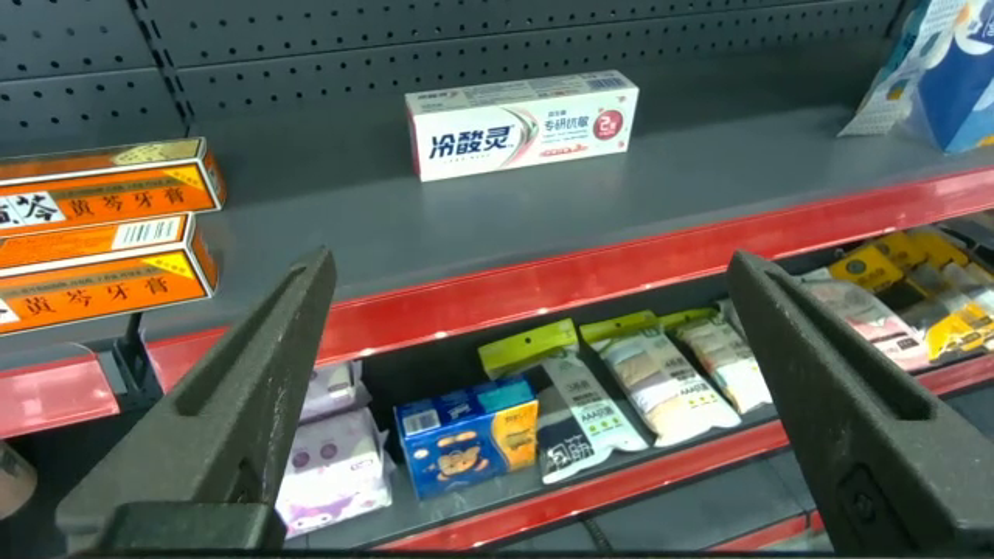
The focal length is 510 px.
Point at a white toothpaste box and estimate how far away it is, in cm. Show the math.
Location: (508, 124)
Endpoints: (412, 138), (634, 110)
Apparent size = √((634 − 412)² + (138 − 110)²) = 224 px
Real size ≈ 19.1 cm
Distance from the camera = focal length × real size / apparent size = 510 × 19.1 / 224 = 43.5 cm
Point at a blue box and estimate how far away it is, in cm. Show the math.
Location: (468, 429)
Endpoints: (405, 453), (536, 419)
Apparent size = √((536 − 405)² + (453 − 419)²) = 135 px
Real size ≈ 15.7 cm
Distance from the camera = focal length × real size / apparent size = 510 × 15.7 / 135 = 59.3 cm
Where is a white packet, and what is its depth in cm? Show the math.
Location: (712, 339)
Endpoints: (696, 321), (762, 403)
Apparent size = √((762 − 696)² + (403 − 321)²) = 105 px
Real size ≈ 15.8 cm
Distance from the camera = focal length × real size / apparent size = 510 × 15.8 / 105 = 76.7 cm
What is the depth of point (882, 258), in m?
0.898
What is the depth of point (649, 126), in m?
0.495
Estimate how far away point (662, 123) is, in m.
0.501
